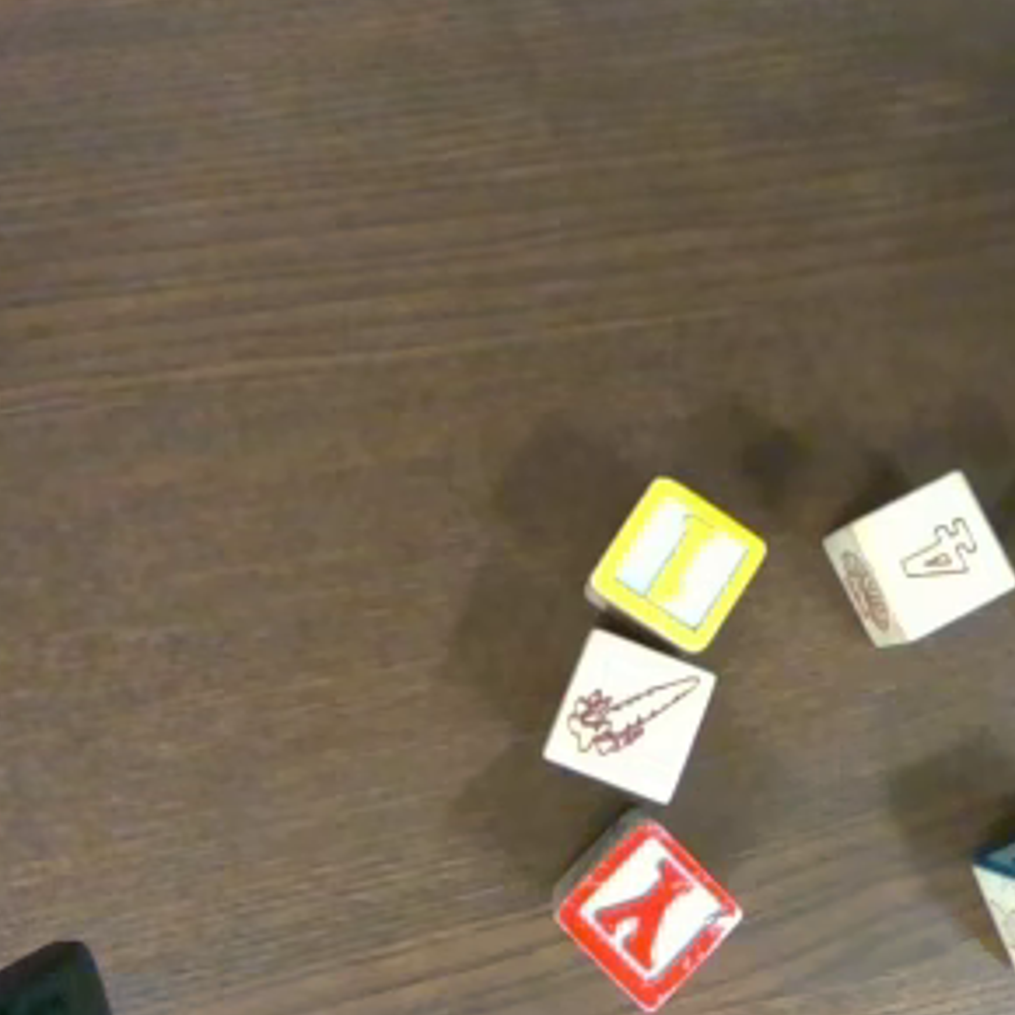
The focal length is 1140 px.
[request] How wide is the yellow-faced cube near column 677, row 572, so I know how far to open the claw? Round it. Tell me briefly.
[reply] In reality, the yellow-faced cube near column 677, row 572 is 0.03m wide.
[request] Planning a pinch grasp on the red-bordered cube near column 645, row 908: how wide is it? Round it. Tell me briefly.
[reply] Edge to edge, the red-bordered cube near column 645, row 908 spans 0.03m.
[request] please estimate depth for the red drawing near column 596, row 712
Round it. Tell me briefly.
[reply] The camera is separated from the red drawing near column 596, row 712 by 0.25m.
